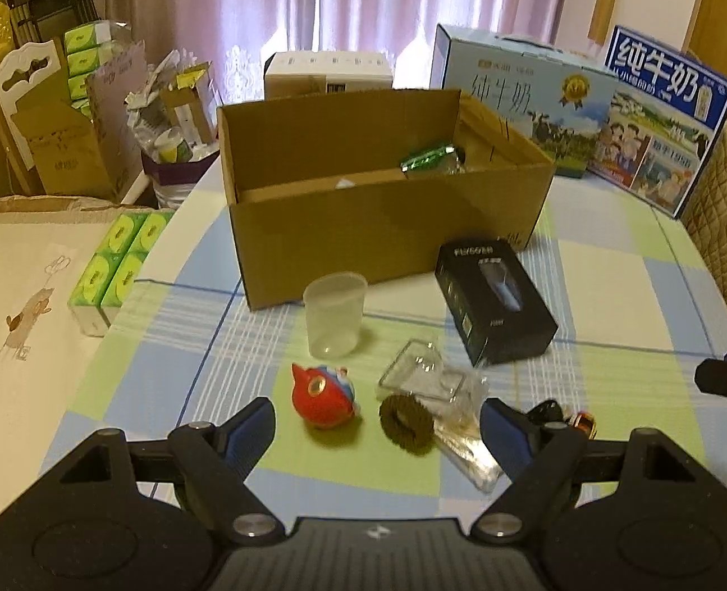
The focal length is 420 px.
Given the black carton @ [493, 301] and the red toy @ [324, 399], the farther one from the lens is the black carton.
Of the two, the frosted plastic cup @ [333, 314] and the spot at [572, 32], the farther is the spot at [572, 32].
From the lens, the open cardboard box @ [384, 210] is about 0.367 m away.
The nearer to the camera, of the spot at [683, 131] and the spot at [438, 215], is the spot at [438, 215].
